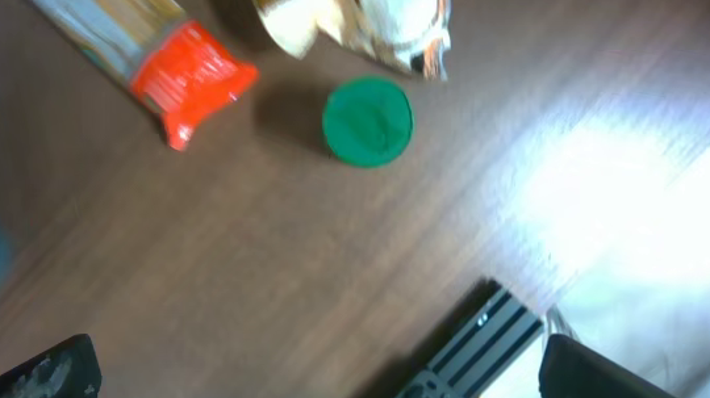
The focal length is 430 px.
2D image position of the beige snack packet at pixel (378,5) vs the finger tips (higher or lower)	higher
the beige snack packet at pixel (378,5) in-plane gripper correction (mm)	41 right / 72 up
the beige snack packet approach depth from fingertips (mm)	302
